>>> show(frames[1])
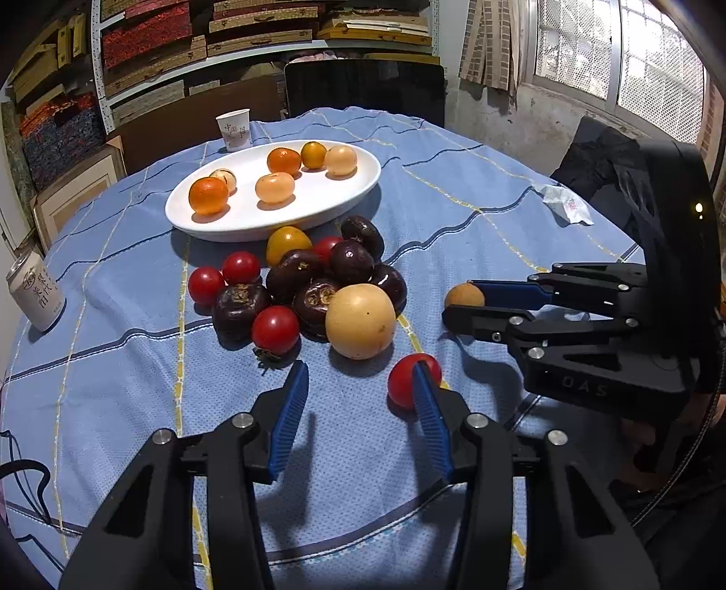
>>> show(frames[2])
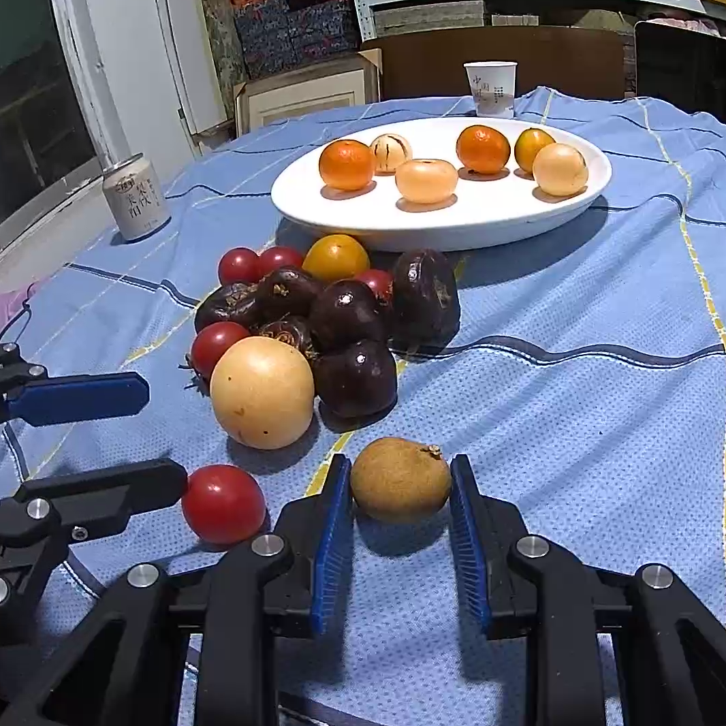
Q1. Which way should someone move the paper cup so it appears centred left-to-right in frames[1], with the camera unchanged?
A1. right

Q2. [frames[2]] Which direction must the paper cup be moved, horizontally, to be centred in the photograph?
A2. left

